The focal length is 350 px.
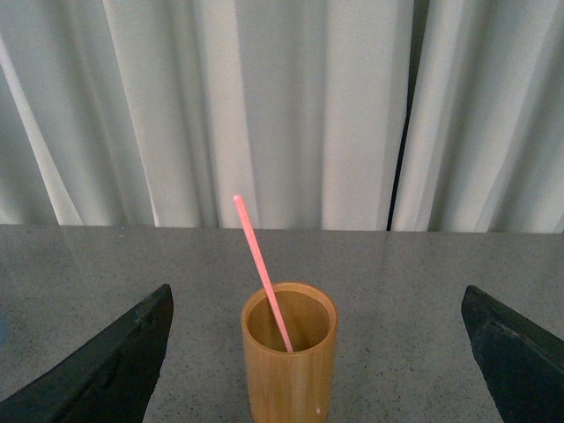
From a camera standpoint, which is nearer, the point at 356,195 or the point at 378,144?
the point at 378,144

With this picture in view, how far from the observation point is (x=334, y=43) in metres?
0.49

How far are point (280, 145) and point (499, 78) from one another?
0.34 metres

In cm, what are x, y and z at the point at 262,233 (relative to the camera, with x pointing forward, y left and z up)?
(64.3, 3.8, -3.2)

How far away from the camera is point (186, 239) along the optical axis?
63.2 cm

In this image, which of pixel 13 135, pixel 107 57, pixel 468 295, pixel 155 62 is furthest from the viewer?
pixel 13 135

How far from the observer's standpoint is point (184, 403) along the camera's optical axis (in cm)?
36.1

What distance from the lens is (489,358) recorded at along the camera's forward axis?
87 millimetres

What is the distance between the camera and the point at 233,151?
578mm

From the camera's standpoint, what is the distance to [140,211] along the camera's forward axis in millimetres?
715

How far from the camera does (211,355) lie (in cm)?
41.3

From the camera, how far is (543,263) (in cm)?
55.9

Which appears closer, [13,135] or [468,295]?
[468,295]

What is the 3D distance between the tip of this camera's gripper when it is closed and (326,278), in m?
0.44

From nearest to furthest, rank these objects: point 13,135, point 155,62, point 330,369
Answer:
point 330,369, point 155,62, point 13,135

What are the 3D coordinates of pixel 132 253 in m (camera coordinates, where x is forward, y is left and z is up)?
(0.597, 0.256, -0.063)

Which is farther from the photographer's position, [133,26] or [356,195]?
[356,195]

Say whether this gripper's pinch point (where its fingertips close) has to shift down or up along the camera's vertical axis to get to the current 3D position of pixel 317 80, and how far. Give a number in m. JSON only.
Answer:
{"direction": "up", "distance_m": 0.231}

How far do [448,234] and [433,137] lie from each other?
0.19 m

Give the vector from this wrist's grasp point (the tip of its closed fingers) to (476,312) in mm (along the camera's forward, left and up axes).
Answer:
(-7, -44, -3)

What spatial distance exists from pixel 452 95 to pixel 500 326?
0.52m

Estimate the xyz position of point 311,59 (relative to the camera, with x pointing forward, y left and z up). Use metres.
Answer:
(0.523, -0.043, 0.235)

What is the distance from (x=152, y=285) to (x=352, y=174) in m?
0.36

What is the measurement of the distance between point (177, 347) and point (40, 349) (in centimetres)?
16.9

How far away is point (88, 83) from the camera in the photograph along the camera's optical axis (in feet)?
1.89

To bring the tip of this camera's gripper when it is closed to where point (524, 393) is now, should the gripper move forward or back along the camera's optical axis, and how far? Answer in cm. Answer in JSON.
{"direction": "back", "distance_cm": 2.3}

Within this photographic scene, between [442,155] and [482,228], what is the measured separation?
0.543 feet
